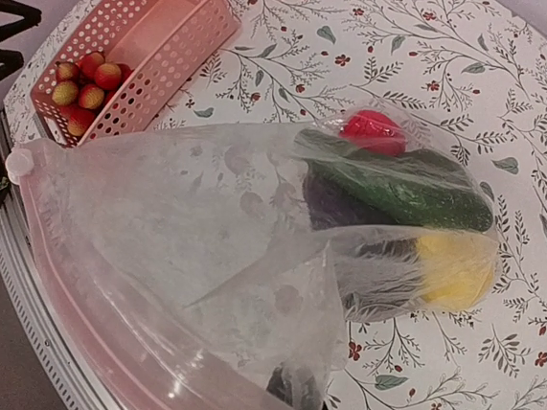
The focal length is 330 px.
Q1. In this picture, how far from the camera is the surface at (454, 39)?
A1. About 31.4 cm.

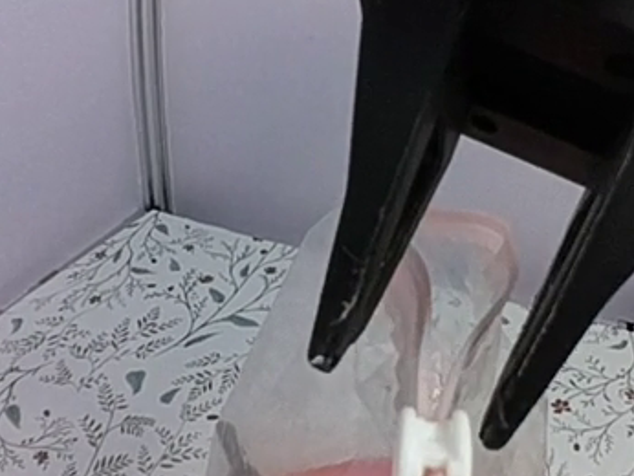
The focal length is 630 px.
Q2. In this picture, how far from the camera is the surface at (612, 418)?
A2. About 49.9 cm.

